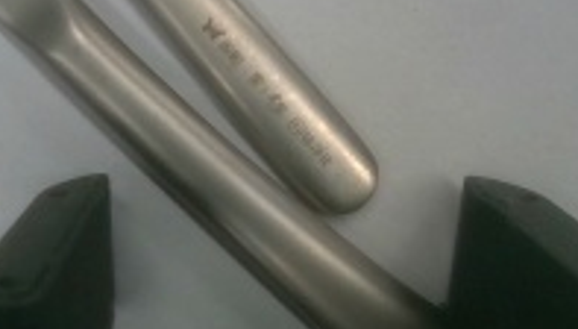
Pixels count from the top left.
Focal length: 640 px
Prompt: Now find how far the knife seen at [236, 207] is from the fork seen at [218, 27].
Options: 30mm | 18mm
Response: 30mm

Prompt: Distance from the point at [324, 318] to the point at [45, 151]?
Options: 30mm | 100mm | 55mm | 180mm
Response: 55mm

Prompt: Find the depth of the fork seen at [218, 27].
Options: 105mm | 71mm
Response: 105mm

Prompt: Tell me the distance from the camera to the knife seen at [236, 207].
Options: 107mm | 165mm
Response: 107mm

